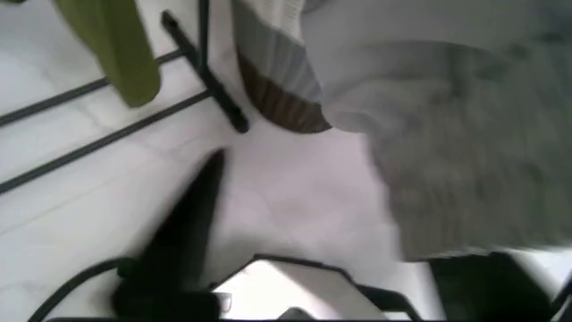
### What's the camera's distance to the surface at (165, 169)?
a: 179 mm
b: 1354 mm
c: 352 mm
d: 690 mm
d

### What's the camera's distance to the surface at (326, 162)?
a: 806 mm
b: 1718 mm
a

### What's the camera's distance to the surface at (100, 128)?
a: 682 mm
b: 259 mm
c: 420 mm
a

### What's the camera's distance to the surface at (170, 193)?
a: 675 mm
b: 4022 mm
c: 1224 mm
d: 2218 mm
a

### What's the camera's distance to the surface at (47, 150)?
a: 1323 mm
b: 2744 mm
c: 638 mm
c

